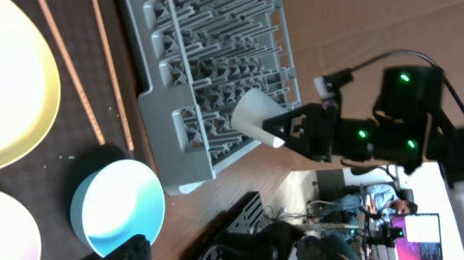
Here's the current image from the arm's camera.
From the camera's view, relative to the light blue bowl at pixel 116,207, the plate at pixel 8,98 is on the left.
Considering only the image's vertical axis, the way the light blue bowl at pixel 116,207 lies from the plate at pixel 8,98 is down.
